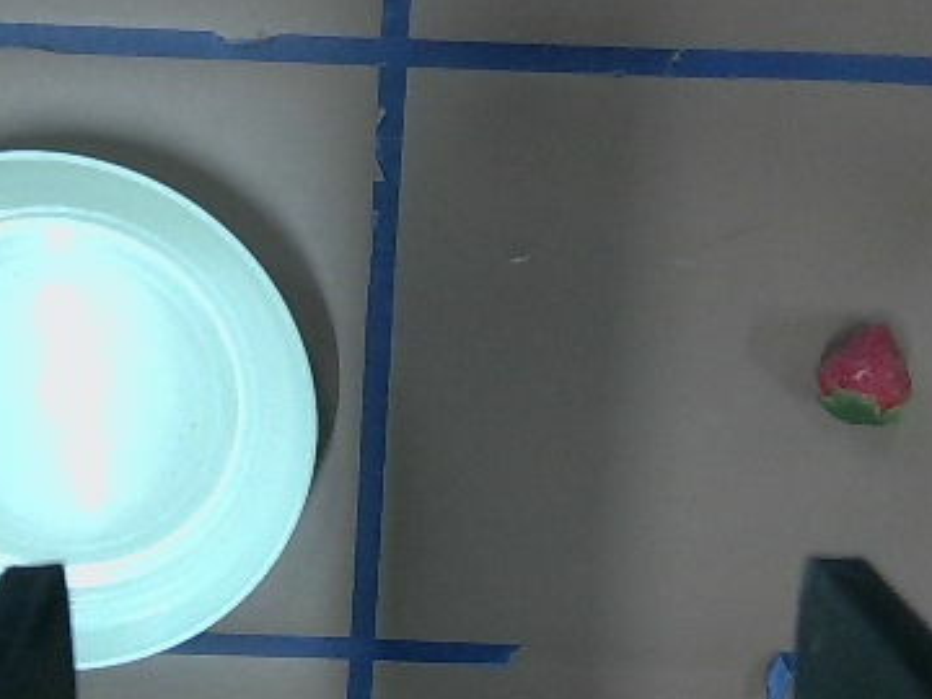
In order to align with the strawberry, should the arm translate left or right? Answer: Right
Work out how far the gripper fingertips are from the plate at (x=40, y=363). Answer: 31.9 cm
Please report the distance between the lens and the strawberry. Answer: 43.3 cm
